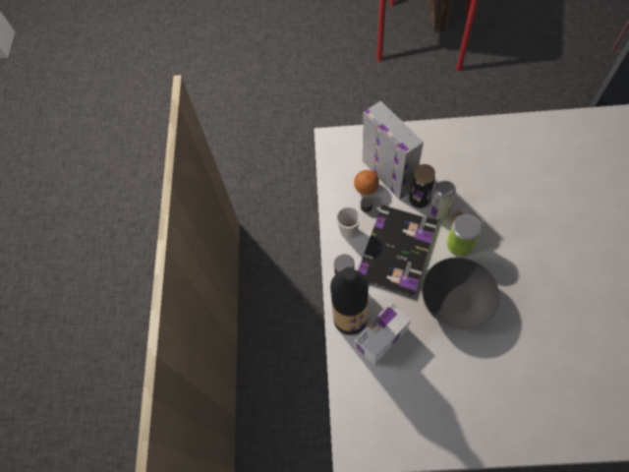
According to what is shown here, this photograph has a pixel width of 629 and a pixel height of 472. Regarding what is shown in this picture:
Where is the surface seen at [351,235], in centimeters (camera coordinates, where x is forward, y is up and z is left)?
(150.9, 0.1, -10.3)

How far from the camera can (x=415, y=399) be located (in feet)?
4.35

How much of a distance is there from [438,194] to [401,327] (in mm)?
369

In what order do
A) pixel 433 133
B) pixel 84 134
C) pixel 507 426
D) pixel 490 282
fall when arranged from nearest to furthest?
1. pixel 507 426
2. pixel 490 282
3. pixel 433 133
4. pixel 84 134

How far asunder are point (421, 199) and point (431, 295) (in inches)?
10.72

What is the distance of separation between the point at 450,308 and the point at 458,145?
0.53 meters

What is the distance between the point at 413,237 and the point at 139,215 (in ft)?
4.30

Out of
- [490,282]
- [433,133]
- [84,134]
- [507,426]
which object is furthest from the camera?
[84,134]

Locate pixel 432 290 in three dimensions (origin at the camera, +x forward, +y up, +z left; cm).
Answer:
(143.6, -14.4, -31.4)

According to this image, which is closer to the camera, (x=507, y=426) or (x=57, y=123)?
(x=507, y=426)

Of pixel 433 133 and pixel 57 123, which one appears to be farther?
pixel 57 123

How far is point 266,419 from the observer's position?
190.9 cm

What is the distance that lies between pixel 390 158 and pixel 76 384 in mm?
1433

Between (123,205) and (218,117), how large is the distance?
1.955 ft

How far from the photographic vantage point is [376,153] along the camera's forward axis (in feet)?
5.01

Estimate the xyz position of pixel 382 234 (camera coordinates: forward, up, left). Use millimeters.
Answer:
(1520, 4, -192)

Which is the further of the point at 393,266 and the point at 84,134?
the point at 84,134

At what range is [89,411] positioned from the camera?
1.96 meters

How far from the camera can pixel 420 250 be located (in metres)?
1.49

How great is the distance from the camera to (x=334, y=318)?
4.434 feet

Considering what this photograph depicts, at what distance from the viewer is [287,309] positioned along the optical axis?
6.850 ft

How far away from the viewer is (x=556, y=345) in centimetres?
136.3

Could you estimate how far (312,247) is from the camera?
2.20m
